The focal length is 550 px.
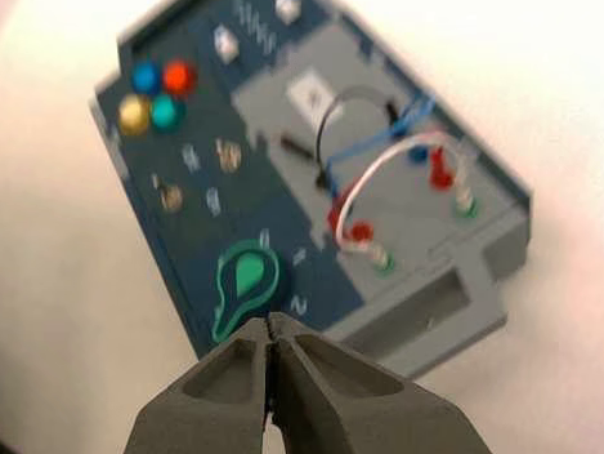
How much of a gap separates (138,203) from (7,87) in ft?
1.300

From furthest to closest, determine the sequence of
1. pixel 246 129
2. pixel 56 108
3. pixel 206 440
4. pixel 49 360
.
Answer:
pixel 56 108 > pixel 49 360 > pixel 246 129 > pixel 206 440

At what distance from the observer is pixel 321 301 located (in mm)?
343

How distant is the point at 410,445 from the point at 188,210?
0.346 metres

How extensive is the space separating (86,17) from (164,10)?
237 millimetres

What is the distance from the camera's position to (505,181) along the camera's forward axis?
33.2 cm

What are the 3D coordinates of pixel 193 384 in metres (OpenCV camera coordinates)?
(-0.018, 0.026, 0.090)

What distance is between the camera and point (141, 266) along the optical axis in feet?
1.624

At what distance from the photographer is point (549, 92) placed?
42.6 cm

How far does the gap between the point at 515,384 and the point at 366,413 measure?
1.006ft

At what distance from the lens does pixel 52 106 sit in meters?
0.630

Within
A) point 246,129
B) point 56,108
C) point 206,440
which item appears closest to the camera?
point 206,440

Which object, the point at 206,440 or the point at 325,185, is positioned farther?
the point at 325,185

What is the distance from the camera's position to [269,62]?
0.428 m

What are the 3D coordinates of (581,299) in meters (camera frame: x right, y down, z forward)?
(0.173, 0.046, 0.363)

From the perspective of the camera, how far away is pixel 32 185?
1.931 feet

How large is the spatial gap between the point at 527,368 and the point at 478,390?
32 mm

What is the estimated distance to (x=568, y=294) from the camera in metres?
0.367

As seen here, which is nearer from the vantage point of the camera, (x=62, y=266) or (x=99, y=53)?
(x=62, y=266)

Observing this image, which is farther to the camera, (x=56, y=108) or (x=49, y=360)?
(x=56, y=108)

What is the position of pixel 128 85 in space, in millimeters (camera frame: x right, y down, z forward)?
(-155, -126, 474)

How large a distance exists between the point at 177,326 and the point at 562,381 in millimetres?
284

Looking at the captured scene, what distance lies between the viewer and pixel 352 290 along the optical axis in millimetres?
339
